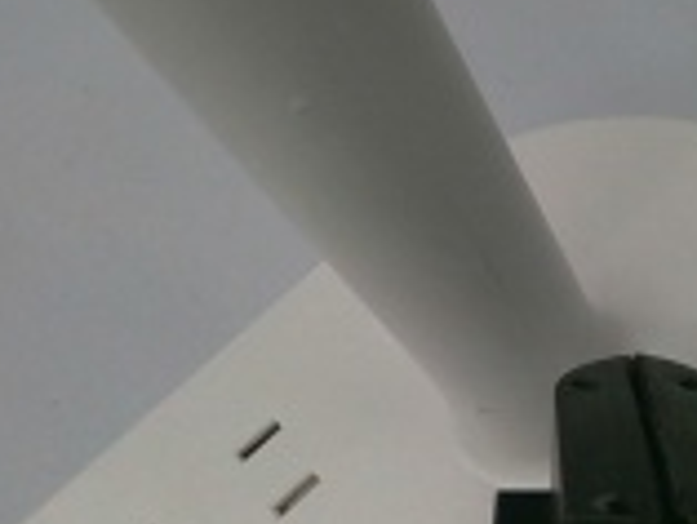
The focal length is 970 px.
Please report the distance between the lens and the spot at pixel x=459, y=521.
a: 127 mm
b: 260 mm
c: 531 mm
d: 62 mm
a
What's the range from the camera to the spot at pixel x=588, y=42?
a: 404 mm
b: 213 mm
b
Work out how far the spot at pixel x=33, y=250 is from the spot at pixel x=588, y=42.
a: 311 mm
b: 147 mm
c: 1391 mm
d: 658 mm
b
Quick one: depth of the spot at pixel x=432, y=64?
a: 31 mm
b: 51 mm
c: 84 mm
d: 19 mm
c
